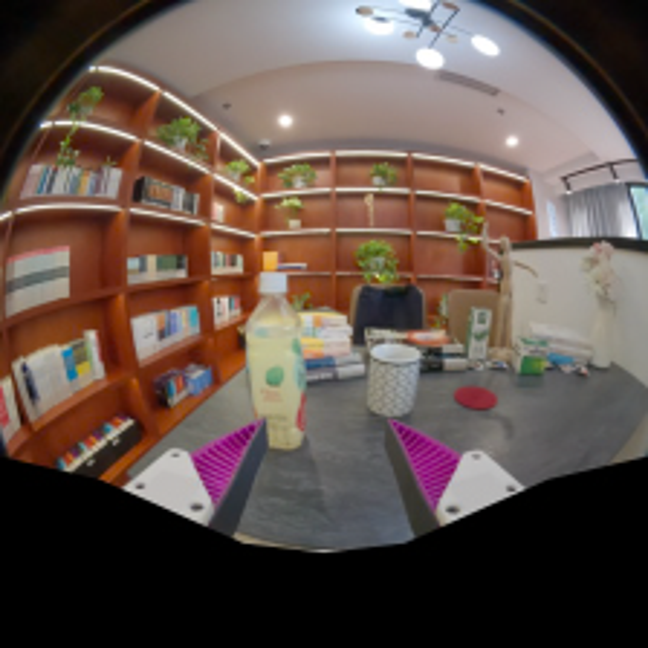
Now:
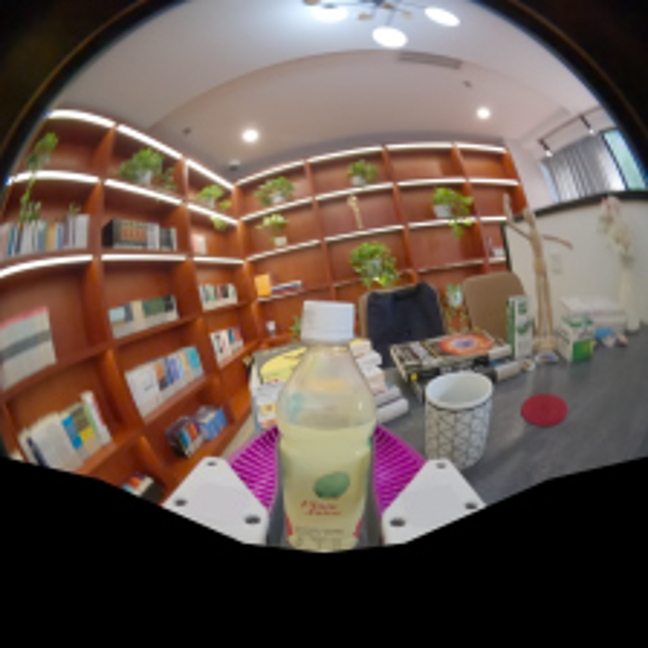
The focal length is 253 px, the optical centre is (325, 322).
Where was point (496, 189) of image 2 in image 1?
[509, 215]
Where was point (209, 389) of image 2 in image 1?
[202, 347]
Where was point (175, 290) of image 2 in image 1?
[188, 251]
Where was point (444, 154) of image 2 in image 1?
[465, 172]
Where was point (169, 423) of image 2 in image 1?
[159, 373]
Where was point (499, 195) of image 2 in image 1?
[511, 221]
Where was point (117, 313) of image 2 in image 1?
[133, 263]
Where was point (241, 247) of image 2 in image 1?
[256, 222]
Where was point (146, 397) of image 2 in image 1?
[144, 344]
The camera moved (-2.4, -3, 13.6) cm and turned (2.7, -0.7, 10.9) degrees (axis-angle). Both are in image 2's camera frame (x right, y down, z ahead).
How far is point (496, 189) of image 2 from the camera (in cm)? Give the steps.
In image 1: (509, 215)
Lens distortion: too large to triangulate
Depth: about 209.4 cm
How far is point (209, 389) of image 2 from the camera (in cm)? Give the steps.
In image 1: (202, 347)
Lens distortion: too large to triangulate
Depth: about 182.4 cm
